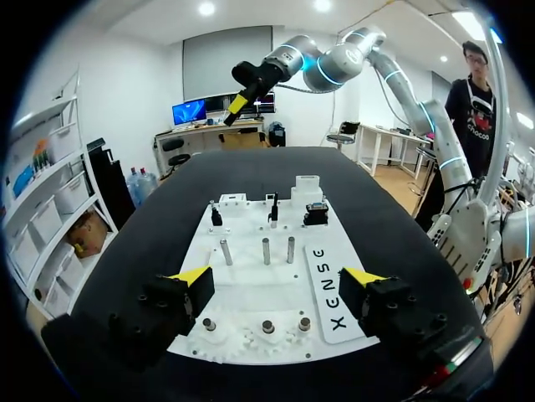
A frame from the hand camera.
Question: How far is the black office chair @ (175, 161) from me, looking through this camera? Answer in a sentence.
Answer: Measured from the camera, the black office chair @ (175, 161) is 186.7 centimeters away.

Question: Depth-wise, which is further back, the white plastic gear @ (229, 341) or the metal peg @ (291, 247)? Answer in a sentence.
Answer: Of the white plastic gear @ (229, 341) and the metal peg @ (291, 247), the one with the larger depth is the metal peg.

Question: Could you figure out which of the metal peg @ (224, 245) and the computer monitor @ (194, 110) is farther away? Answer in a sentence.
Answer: Comparing how far the metal peg @ (224, 245) and the computer monitor @ (194, 110) are from the camera, the farther is the computer monitor.

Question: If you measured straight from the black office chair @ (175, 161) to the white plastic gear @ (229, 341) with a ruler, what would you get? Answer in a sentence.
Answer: The straight-line distance between the black office chair @ (175, 161) and the white plastic gear @ (229, 341) is 220.3 centimeters.

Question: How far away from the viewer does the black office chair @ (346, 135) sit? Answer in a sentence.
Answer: The estimated depth of the black office chair @ (346, 135) from the camera is 226.2 centimeters.

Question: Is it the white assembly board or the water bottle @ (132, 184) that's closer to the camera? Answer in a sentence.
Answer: Looking at the white assembly board and the water bottle @ (132, 184), what sits nearer the lens is the white assembly board.

